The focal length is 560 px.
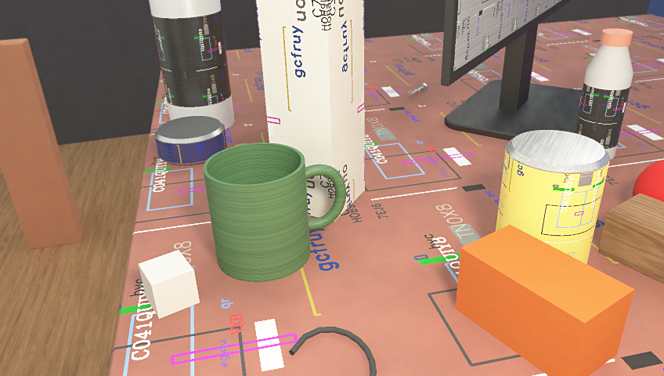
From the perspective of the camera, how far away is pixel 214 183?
17.14 inches

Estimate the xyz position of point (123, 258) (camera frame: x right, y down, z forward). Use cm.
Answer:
(-75.7, 25.7, 202.9)

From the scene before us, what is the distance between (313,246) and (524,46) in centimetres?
42.0

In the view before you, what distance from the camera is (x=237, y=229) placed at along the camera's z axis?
1.459ft

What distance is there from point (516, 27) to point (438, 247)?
0.299 metres

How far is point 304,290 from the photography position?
455 mm

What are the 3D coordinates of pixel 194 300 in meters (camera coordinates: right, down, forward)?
(-0.108, 0.089, 0.441)

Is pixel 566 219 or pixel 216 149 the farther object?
pixel 216 149

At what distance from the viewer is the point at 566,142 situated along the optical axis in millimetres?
430

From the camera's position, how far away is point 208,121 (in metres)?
0.707

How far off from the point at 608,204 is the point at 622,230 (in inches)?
4.17

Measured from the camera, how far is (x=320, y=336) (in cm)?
40.7

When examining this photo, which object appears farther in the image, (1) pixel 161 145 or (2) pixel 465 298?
(1) pixel 161 145

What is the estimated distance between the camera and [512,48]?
2.428ft

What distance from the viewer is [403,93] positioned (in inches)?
34.89

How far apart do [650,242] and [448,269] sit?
0.160 meters

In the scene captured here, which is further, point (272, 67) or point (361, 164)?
point (361, 164)
